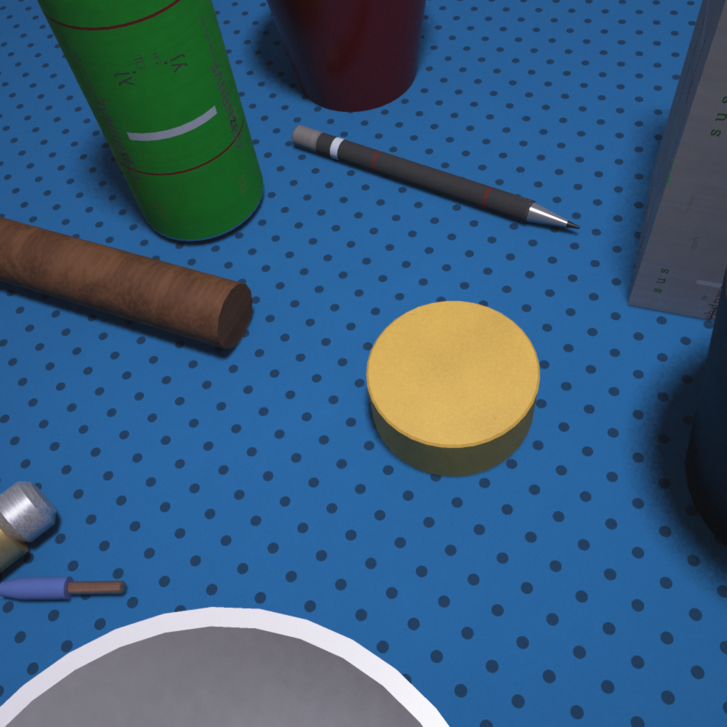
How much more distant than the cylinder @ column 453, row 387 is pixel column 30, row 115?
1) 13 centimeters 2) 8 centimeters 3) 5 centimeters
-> 1
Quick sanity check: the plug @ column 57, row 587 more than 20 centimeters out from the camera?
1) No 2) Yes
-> 2
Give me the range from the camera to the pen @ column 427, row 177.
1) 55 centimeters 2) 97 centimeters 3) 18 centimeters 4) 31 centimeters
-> 4
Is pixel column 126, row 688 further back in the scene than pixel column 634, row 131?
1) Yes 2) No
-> 2
